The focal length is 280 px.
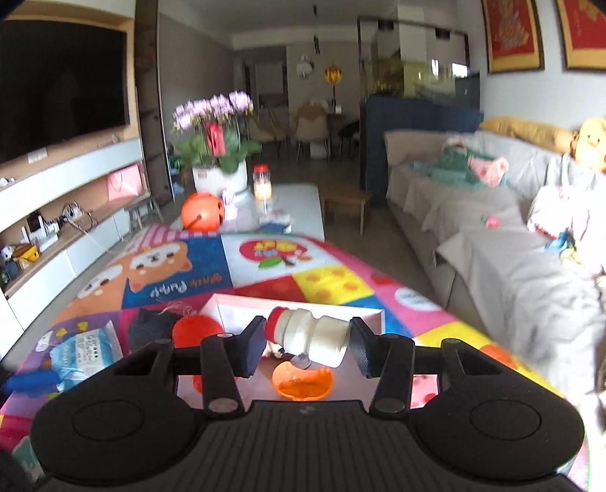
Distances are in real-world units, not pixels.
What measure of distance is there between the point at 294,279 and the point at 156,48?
294.0 centimetres

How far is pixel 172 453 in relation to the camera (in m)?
0.038

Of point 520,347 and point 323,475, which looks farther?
point 520,347

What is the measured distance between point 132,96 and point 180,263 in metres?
2.301

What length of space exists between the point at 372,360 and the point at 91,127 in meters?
2.368

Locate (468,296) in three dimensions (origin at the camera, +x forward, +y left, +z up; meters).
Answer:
(0.783, -0.512, -0.124)

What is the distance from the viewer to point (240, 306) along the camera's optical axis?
0.305 metres

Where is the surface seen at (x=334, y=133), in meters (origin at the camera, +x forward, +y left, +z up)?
(3.844, -0.413, 1.807)

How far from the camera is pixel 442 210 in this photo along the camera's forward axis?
1003mm

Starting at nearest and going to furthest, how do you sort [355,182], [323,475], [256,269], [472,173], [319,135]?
1. [323,475]
2. [256,269]
3. [472,173]
4. [355,182]
5. [319,135]

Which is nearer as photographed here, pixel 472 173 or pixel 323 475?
pixel 323 475

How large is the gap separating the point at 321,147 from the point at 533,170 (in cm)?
330.5

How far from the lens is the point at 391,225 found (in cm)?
177.8

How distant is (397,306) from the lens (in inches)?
14.78

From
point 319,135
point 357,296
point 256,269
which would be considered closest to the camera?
point 357,296

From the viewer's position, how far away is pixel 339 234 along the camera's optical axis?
173.6 centimetres

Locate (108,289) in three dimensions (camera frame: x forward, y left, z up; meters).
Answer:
(0.404, 0.347, -0.057)

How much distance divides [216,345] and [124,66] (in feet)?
8.961

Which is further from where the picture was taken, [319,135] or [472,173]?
[319,135]

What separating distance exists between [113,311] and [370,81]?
7.689 feet

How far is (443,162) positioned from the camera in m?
1.302

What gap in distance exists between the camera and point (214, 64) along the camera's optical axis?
3550 millimetres

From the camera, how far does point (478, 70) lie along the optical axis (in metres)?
1.588
